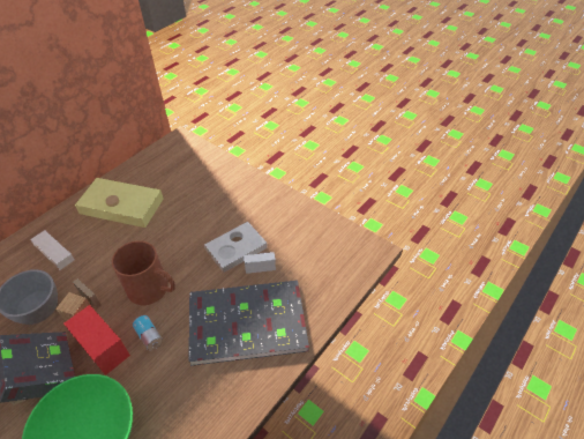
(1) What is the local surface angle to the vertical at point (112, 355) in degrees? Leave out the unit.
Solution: 0
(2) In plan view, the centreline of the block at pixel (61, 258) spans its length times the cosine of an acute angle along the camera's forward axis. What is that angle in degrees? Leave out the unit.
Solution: 50
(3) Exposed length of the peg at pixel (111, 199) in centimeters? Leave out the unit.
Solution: 1
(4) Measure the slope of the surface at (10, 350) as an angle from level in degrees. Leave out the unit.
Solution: 36
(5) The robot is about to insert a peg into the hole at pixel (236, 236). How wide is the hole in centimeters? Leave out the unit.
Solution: 3
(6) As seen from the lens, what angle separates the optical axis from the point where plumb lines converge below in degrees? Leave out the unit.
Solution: 42
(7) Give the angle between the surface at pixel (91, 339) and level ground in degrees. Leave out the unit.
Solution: 0
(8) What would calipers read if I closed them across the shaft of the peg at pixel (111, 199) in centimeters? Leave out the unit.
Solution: 3
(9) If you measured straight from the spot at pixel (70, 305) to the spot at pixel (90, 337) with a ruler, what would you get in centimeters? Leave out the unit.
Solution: 11
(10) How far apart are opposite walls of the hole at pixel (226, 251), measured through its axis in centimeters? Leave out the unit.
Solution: 4
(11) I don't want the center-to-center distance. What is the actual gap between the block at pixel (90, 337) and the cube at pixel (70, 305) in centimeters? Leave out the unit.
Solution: 2
